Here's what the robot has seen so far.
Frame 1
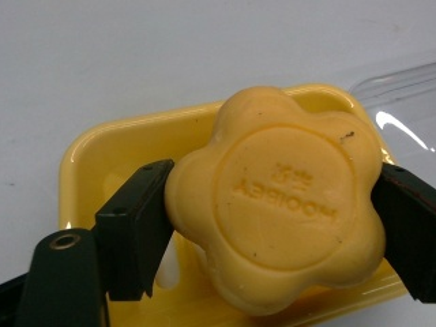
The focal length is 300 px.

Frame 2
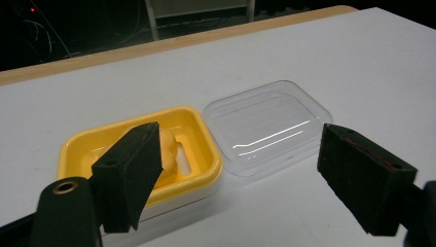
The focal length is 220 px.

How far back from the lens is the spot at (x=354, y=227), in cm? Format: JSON {"answer_cm": 24.8}
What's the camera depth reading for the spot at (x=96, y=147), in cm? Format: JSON {"answer_cm": 31.2}
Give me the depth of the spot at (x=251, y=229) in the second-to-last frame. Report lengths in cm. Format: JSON {"answer_cm": 7.5}
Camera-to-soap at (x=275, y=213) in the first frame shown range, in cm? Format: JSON {"answer_cm": 7.5}
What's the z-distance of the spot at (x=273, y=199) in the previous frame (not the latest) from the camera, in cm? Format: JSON {"answer_cm": 7.5}
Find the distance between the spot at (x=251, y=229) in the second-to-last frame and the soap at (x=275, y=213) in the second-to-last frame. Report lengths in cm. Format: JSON {"answer_cm": 0.8}
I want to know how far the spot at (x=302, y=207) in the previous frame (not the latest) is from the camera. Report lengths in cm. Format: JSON {"answer_cm": 7.4}
